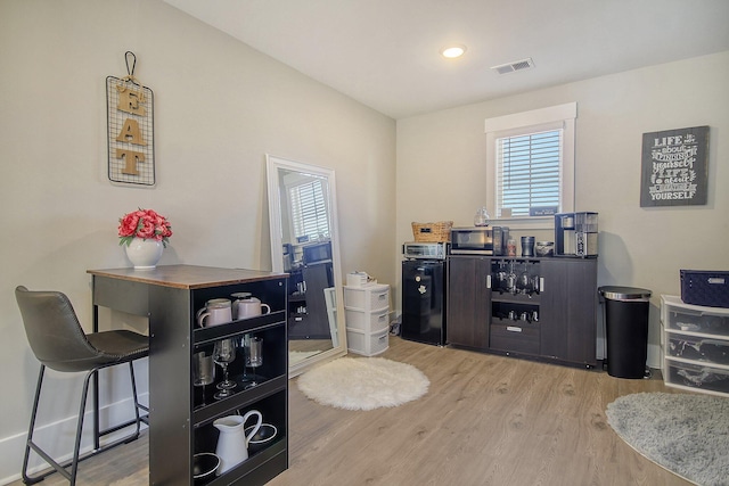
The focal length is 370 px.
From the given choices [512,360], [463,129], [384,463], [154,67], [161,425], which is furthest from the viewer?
[463,129]

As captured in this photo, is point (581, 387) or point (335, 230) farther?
point (335, 230)

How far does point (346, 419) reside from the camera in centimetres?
239

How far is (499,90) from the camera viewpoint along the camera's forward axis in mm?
3896

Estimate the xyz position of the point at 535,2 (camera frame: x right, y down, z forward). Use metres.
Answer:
(1.12, -1.57, 2.42)

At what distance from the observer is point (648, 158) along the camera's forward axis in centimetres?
335

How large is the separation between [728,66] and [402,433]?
12.8ft

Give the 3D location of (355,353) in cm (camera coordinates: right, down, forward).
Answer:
(-9, 111, 371)

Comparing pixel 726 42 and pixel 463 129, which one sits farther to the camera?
pixel 463 129

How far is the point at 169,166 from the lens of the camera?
2.48 meters

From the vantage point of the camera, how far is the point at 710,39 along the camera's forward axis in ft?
9.44

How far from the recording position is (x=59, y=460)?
77.9 inches

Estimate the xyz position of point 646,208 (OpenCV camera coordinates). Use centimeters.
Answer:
(257, -31, 337)

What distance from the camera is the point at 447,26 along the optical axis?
2.70 meters

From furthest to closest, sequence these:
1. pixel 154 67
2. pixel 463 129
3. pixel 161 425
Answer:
pixel 463 129, pixel 154 67, pixel 161 425

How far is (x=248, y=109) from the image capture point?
3004 mm

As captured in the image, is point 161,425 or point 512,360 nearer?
point 161,425

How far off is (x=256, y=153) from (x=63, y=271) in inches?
62.1

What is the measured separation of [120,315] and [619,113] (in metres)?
4.41

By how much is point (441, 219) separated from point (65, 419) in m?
3.82

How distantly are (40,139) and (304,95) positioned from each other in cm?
213

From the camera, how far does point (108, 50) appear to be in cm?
218

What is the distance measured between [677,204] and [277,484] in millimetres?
3774
